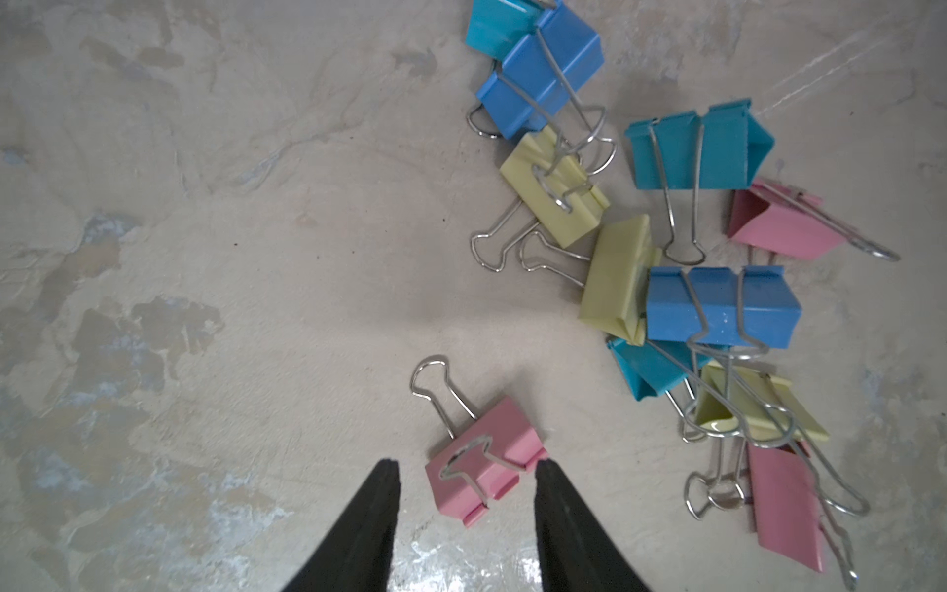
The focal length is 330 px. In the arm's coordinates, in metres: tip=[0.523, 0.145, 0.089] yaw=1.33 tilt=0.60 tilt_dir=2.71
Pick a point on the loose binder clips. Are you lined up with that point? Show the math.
Loose binder clips: pixel (711, 307)
Spot straight below the gripper: (451, 419)
Offset right in the picture ≈ 0.104 m
Offset up in the picture ≈ 0.051 m
Picture right, in the arm's axes = (cos(yaw), sin(yaw)) = (cos(1.33), sin(1.33)) = (0.238, 0.971)
Picture up, in the arm's axes = (-sin(yaw), cos(yaw)) = (-0.971, 0.238)
Move = offset right × picture right + offset up × picture up = 0.104 × (0.238, 0.971) + 0.051 × (-0.971, 0.238) = (-0.025, 0.113) m
Target = tip + move = (0.523, 0.145) + (-0.025, 0.113) = (0.498, 0.258) m
Distance to move = √((-0.025)² + 0.113²) = 0.116 m
Lined up (within 0.02 m)? 0.116 ≥ 0.02, so no
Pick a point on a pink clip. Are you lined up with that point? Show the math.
Pink clip: pixel (484, 457)
Spot straight below the gripper: (451, 419)
Offset right in the picture ≈ 0.013 m
Offset up in the picture ≈ -0.011 m
Picture right, in the arm's axes = (cos(yaw), sin(yaw)) = (cos(1.33), sin(1.33)) = (0.238, 0.971)
Picture up, in the arm's axes = (-sin(yaw), cos(yaw)) = (-0.971, 0.238)
Move = offset right × picture right + offset up × picture up = 0.013 × (0.238, 0.971) + (-0.011) × (-0.971, 0.238) = (0.014, 0.010) m
Target = tip + move = (0.523, 0.145) + (0.014, 0.010) = (0.537, 0.155) m
Distance to move = √(0.014² + 0.010²) = 0.017 m
Lined up (within 0.02 m)? 0.017 < 0.02, so yes
